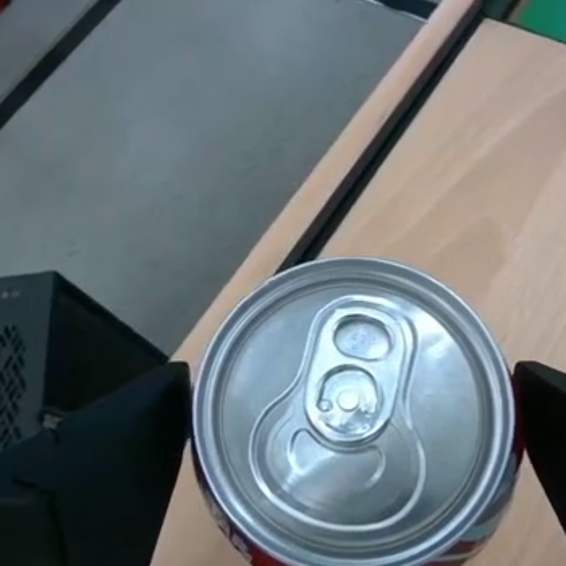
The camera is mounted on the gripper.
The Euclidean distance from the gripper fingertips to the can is 2.9 cm.
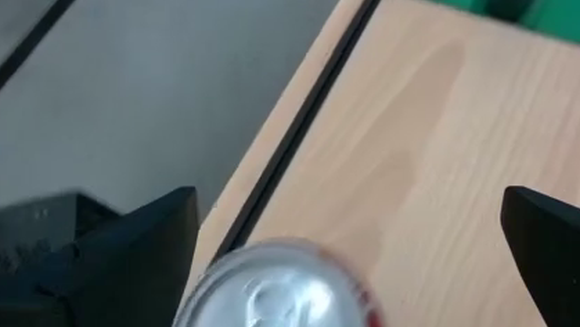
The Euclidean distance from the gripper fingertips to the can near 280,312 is 3.7 cm.
